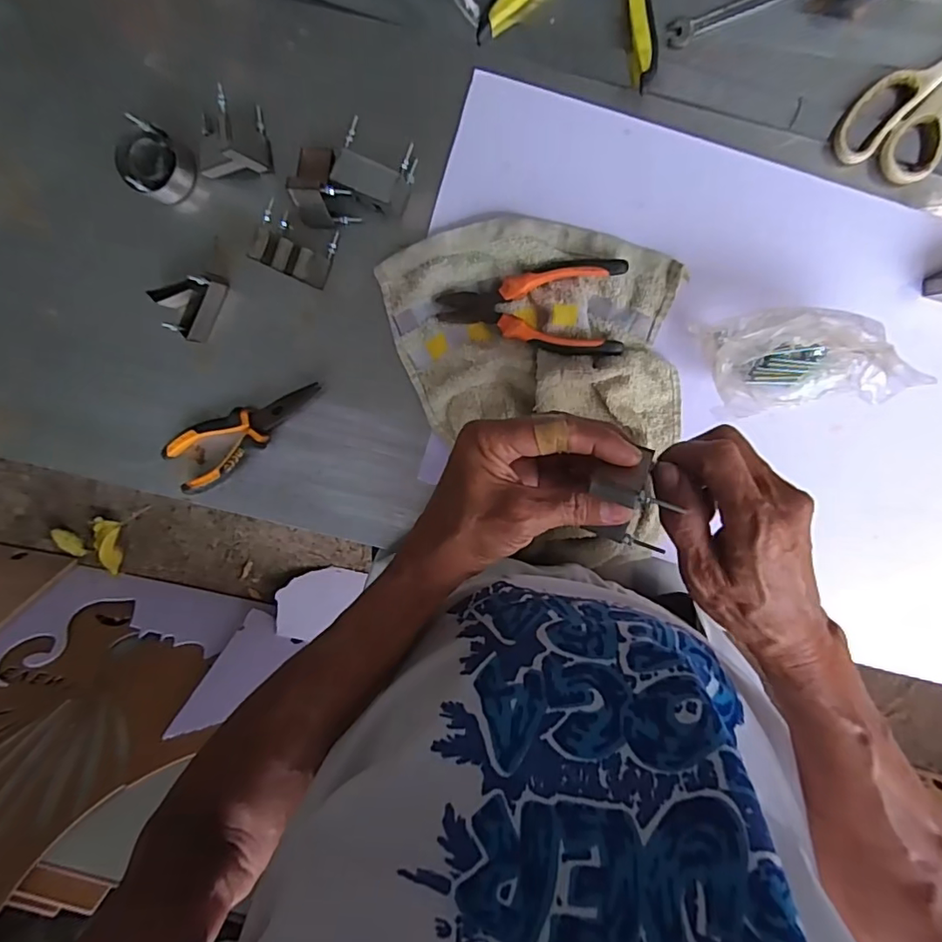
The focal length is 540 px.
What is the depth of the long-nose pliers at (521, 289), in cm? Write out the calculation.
Edge pixels: (436, 315), (627, 264)
Actual size across the view ≈ 16.3 cm
Size in pixels = √((627 − 436)² + (315 − 264)²) = 198 px
Distance from the camera = focal length × actual size ÷ size in pixels = 540 × 16.3 ÷ 198 = 44.5 cm
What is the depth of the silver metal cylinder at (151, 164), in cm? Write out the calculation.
Edge pixels: (115, 145), (196, 182)
Actual size across the view ≈ 7.5 cm
Size in pixels = √((196 − 115)² + (182 − 145)²) = 89 px
Distance from the camera = focal length × actual size ÷ size in pixels = 540 × 7.5 ÷ 89 = 45.5 cm
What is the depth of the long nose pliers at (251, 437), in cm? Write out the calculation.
Edge pixels: (175, 458), (313, 382)
Actual size across the view ≈ 14.3 cm
Size in pixels = √((313 − 175)² + (458 − 382)²) = 158 px
Distance from the camera = focal length × actual size ÷ size in pixels = 540 × 14.3 ÷ 158 = 48.9 cm
